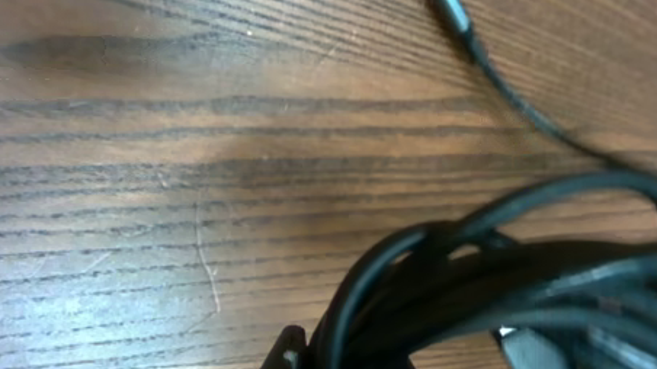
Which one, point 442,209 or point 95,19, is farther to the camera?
point 442,209

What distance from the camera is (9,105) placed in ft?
0.43

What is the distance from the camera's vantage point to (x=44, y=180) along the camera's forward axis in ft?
0.46

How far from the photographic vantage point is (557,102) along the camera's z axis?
211 mm

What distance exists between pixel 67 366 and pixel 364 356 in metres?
0.13

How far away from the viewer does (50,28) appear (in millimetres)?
131

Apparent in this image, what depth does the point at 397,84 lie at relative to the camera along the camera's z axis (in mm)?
177

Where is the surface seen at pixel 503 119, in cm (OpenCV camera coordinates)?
(7.6, -2.8, 20.2)

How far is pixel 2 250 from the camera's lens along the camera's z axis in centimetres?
14.3

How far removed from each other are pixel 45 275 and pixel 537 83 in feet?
0.66

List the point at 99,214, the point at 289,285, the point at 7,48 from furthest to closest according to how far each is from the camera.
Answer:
the point at 289,285
the point at 99,214
the point at 7,48

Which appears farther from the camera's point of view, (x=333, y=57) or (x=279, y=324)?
(x=279, y=324)

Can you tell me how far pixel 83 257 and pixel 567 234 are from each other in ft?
0.73

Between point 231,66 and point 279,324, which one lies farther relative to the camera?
point 279,324

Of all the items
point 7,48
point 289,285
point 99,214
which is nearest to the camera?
point 7,48

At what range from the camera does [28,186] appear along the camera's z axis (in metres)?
0.14

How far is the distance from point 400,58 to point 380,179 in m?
0.05

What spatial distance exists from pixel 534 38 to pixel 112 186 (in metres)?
0.17

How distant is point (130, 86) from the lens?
14.2 cm

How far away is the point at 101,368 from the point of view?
0.17 metres

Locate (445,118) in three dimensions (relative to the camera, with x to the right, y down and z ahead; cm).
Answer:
(4.8, -2.7, 19.0)

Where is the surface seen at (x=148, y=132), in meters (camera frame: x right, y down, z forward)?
(-0.055, -0.016, 0.148)

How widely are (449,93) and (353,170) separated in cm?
5.0
